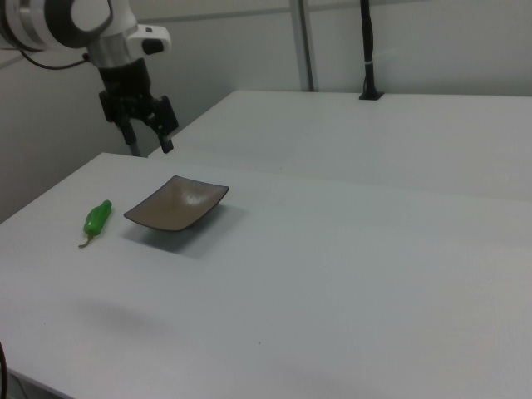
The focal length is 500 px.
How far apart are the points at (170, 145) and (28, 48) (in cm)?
27.0
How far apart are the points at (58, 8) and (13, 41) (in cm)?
10.6
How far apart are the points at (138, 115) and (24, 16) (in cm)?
24.0
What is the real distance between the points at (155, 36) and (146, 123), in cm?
14.7
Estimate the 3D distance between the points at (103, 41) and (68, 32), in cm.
9.5
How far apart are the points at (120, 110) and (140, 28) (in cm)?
14.4
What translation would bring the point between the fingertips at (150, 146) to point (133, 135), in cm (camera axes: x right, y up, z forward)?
-3.5, 2.2, 1.9
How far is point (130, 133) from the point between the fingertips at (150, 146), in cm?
4.8
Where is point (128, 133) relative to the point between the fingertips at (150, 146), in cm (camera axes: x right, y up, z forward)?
-4.2, 2.5, 0.7
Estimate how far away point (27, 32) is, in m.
0.681
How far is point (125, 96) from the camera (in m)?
0.824
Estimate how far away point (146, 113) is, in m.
0.858
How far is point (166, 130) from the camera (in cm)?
85.1
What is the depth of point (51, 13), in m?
0.653
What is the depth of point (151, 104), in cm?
84.3
